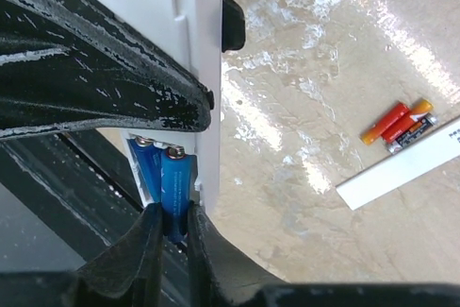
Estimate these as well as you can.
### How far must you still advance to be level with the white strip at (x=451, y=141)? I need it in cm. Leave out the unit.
12.9

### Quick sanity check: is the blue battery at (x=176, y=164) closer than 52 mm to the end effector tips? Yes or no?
yes

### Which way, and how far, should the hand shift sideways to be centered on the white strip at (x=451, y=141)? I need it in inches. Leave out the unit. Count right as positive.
+8.9

